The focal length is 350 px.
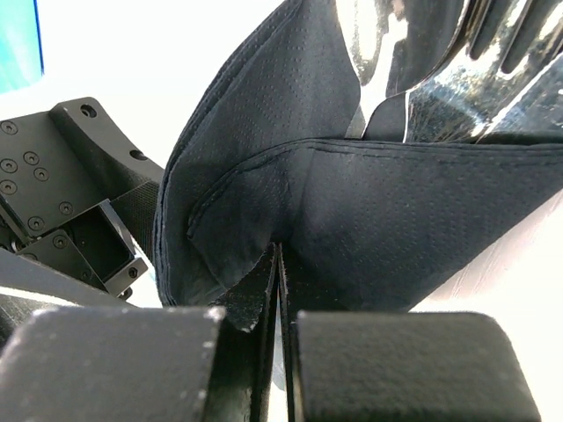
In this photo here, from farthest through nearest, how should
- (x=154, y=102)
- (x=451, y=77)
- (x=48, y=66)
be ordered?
(x=48, y=66)
(x=154, y=102)
(x=451, y=77)

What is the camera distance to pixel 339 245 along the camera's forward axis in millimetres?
120

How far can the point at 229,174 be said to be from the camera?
0.128 meters

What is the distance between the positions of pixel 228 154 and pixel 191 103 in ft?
0.231

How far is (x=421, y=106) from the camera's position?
86 millimetres

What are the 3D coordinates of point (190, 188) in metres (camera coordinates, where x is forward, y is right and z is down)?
(0.132, -0.035, -0.008)

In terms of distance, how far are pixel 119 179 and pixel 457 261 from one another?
0.503 feet

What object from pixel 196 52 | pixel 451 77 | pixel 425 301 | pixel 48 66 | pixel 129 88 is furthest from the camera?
pixel 48 66

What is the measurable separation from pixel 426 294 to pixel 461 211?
0.108 ft

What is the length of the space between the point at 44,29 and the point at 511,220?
45.3 centimetres

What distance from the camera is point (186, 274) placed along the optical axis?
14.8 centimetres

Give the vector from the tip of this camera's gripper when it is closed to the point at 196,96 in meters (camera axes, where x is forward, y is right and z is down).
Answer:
(0.021, -0.040, -0.075)

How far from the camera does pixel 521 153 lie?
2.84 inches

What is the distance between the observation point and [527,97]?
0.228 ft

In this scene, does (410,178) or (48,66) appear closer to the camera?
(410,178)

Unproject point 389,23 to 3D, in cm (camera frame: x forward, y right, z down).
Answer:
(8.3, 2.6, -4.6)

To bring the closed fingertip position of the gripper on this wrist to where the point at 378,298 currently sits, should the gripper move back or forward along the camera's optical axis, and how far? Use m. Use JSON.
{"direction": "back", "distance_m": 0.032}

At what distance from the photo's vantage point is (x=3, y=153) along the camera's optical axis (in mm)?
151

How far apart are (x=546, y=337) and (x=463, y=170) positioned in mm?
48

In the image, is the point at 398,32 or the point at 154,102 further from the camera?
the point at 154,102

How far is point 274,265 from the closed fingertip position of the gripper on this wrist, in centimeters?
3.0

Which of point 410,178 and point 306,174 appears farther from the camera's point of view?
point 306,174

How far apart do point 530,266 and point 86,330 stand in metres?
0.093

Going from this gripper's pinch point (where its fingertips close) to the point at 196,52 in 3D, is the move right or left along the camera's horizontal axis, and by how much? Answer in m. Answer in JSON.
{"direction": "left", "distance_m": 0.037}

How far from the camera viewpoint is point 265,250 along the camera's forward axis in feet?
0.480

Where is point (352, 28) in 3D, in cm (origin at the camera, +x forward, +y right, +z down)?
(9.1, 1.8, -4.8)

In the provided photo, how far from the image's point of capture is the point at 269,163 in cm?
12.4
